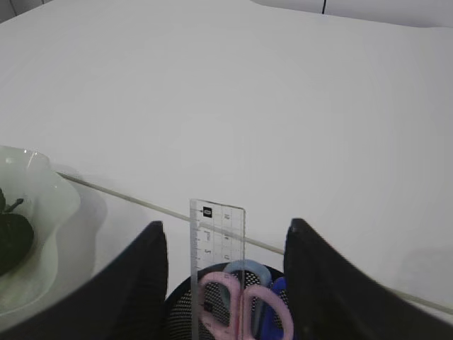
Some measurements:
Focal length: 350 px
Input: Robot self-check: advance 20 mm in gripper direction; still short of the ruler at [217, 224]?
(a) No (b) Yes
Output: (b) Yes
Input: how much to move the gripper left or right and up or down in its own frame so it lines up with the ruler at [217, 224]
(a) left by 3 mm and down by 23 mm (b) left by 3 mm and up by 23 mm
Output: (a) left by 3 mm and down by 23 mm
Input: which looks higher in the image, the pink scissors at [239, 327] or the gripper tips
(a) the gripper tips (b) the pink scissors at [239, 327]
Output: (a) the gripper tips
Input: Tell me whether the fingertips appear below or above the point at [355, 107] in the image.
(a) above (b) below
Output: (b) below
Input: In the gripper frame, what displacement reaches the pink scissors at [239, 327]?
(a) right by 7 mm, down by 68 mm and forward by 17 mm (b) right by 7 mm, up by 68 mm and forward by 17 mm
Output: (a) right by 7 mm, down by 68 mm and forward by 17 mm
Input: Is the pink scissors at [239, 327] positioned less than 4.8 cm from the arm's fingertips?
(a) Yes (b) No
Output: (b) No
